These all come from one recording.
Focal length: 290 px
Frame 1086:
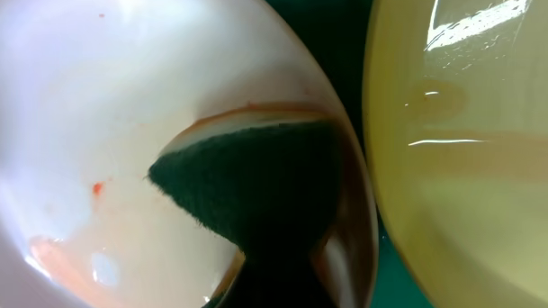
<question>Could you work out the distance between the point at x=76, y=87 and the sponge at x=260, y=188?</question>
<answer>8.4cm</answer>
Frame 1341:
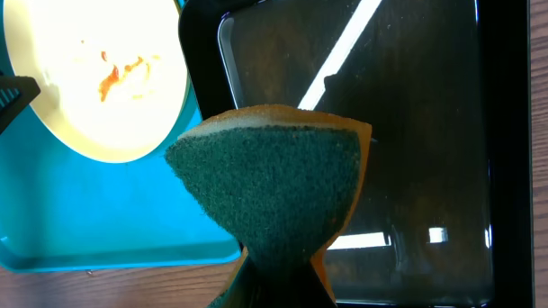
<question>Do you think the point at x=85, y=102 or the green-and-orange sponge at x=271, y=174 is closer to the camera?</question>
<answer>the green-and-orange sponge at x=271, y=174</answer>
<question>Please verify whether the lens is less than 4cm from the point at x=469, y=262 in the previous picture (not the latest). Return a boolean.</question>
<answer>false</answer>
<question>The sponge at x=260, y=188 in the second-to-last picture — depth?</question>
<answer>7.6cm</answer>
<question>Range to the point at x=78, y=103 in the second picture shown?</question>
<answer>28.0cm</answer>
